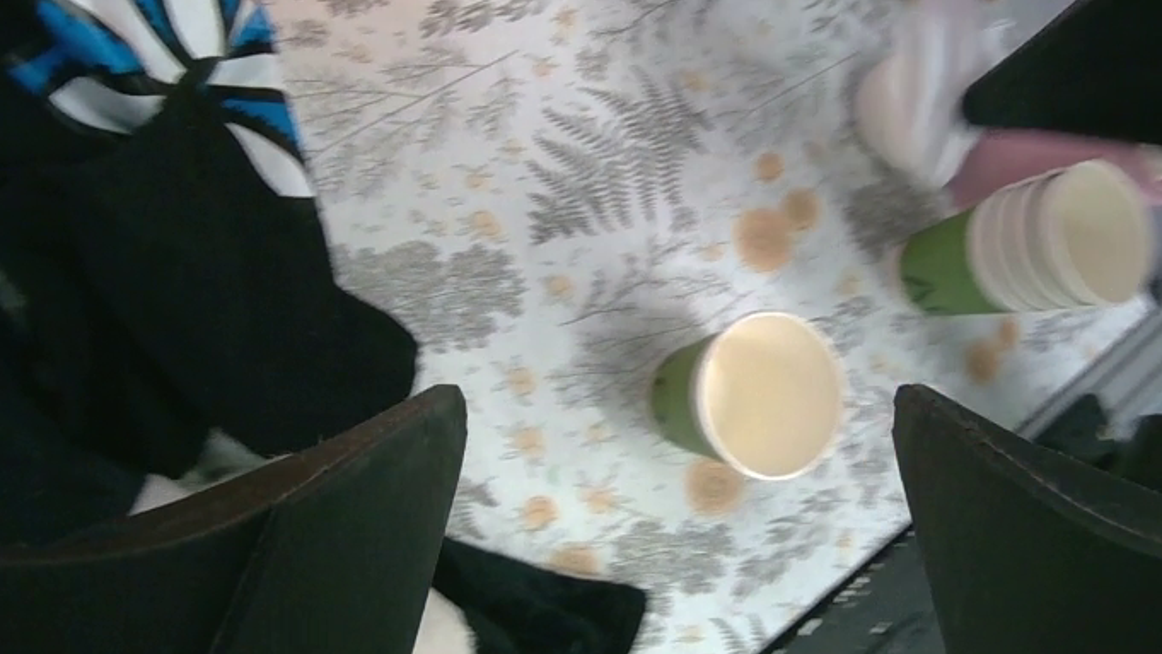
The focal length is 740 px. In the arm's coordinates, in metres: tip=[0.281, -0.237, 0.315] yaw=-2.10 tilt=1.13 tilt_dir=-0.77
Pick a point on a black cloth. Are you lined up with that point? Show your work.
Black cloth: pixel (551, 622)
Where the gripper would land, going straight down: (450, 424)
Error right in the picture ≈ 0.058 m
Error up in the picture ≈ -0.106 m
Picture right, in the arm's axes = (cos(yaw), sin(yaw)) = (cos(-2.10), sin(-2.10)) = (-0.505, -0.863)
Picture up, in the arm's axes = (-sin(yaw), cos(yaw)) = (0.863, -0.505)
Move = error right × picture right + error up × picture up = 0.058 × (-0.505, -0.863) + (-0.106) × (0.863, -0.505) = (-0.121, 0.003) m
Goal = tip + move = (0.281, -0.237) + (-0.121, 0.003) = (0.160, -0.234) m
Length of the move = √((-0.121)² + 0.003²) = 0.121 m
Lined up (within 0.02 m)? 0.121 ≥ 0.02, so no
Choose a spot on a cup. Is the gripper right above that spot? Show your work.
Cup: pixel (746, 397)
Where the gripper would land, going straight down: (450, 424)
Error right in the picture ≈ 0.150 m
Error up in the picture ≈ 0.016 m
Picture right, in the arm's axes = (cos(yaw), sin(yaw)) = (cos(-2.10), sin(-2.10)) = (-0.505, -0.863)
Picture up, in the arm's axes = (-sin(yaw), cos(yaw)) = (0.863, -0.505)
Move = error right × picture right + error up × picture up = 0.150 × (-0.505, -0.863) + 0.016 × (0.863, -0.505) = (-0.062, -0.138) m
Goal = tip + move = (0.281, -0.237) + (-0.062, -0.138) = (0.219, -0.375) m
Length of the move = √((-0.062)² + (-0.138)²) = 0.151 m
Lined up (within 0.02 m)? 0.151 ≥ 0.02, so no
